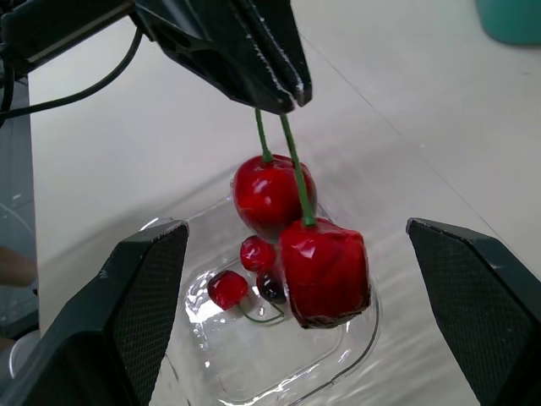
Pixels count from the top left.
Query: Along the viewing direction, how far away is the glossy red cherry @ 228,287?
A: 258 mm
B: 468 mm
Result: A
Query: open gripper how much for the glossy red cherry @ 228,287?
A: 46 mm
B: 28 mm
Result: B
